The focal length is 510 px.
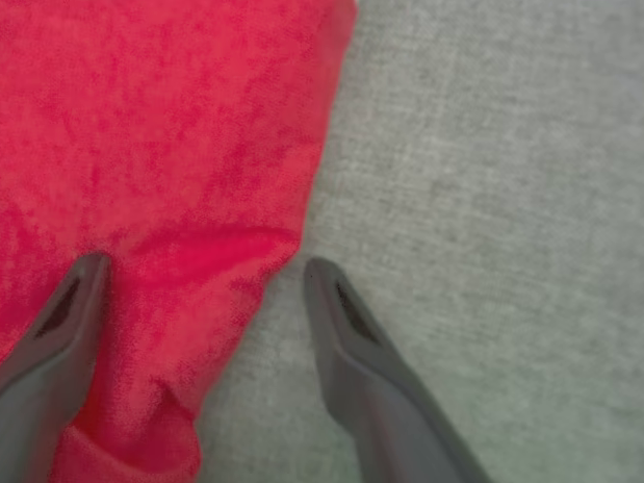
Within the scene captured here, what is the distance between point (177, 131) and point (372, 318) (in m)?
0.05

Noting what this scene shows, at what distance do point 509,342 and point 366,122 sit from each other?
1.93 inches

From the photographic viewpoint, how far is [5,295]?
9.6cm

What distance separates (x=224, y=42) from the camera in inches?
4.09

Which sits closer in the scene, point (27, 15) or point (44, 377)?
point (44, 377)

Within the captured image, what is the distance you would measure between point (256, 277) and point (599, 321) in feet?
0.20

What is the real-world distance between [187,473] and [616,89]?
0.11 metres

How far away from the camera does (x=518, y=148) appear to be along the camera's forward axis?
0.349ft

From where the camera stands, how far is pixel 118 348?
9.1cm

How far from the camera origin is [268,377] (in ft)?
0.31

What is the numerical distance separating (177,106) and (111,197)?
24 mm

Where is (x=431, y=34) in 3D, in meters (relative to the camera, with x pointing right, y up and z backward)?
(0.022, 0.043, -0.113)

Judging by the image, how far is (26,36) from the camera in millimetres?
110

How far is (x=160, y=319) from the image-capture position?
92 millimetres

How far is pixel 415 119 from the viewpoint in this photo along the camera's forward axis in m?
0.11

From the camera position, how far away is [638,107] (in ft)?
0.36

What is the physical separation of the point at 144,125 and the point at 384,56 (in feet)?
0.17

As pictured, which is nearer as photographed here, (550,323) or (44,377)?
(44,377)

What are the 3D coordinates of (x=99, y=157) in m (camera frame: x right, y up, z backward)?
(-0.048, 0.018, -0.103)

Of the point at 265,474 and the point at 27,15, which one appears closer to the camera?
the point at 265,474

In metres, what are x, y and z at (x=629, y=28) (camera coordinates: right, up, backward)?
(0.061, 0.043, -0.115)
